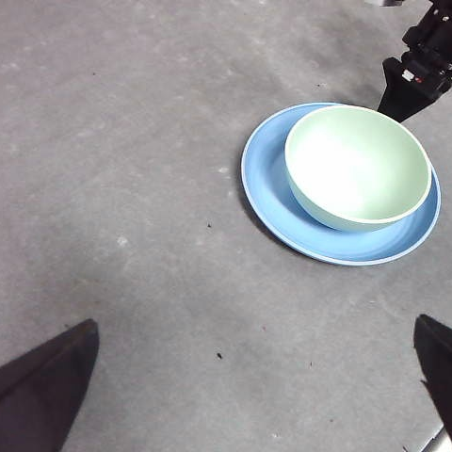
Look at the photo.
the green bowl at (359, 169) side relative to gripper (left/right) = right
lateral correction for the blue plate at (271, 198) = right
